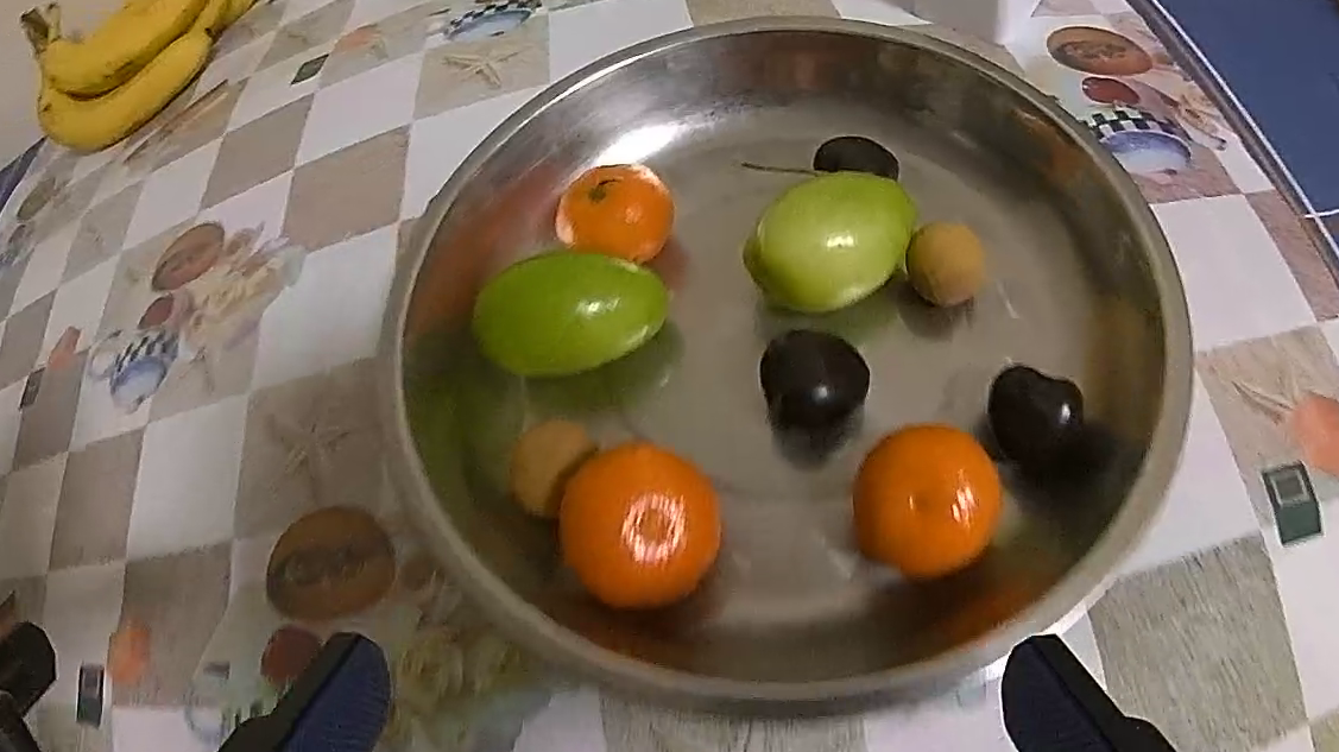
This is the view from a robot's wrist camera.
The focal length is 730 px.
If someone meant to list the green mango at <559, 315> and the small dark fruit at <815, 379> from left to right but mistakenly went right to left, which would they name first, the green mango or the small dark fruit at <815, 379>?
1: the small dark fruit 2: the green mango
1
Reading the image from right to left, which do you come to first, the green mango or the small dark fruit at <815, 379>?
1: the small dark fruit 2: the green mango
1
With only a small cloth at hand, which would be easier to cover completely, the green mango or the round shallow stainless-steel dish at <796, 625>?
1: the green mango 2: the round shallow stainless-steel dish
1
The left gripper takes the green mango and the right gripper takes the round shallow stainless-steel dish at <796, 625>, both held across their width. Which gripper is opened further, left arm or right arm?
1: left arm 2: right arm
2
